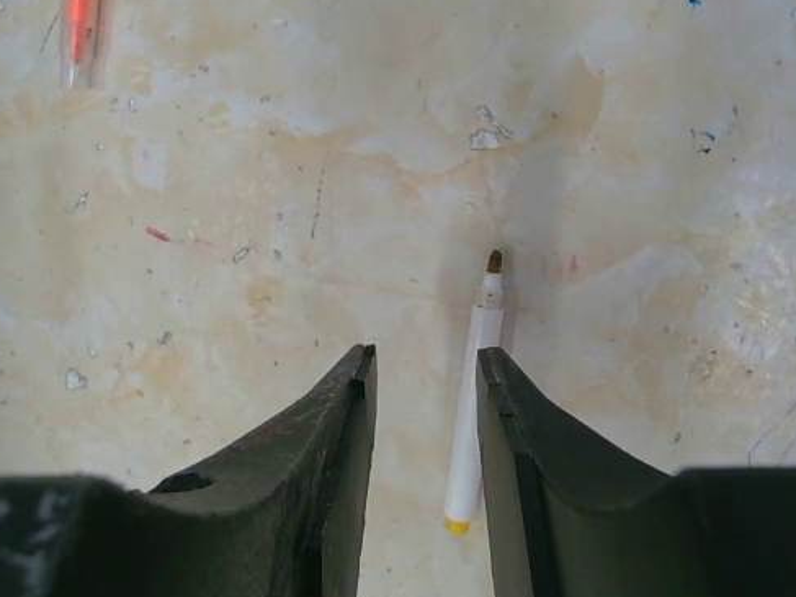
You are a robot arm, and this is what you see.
Prompt: If the arm adds an item to the right end of the row formed by the white pen at (486,318) and the orange pen at (72,56), which one does it go next to, the white pen at (486,318) or the orange pen at (72,56)?
Response: the white pen

Prompt: Which half of the picture would contain the orange pen at (72,56), left or right, after a flip that keeps the left and right edges where they are?
Response: left

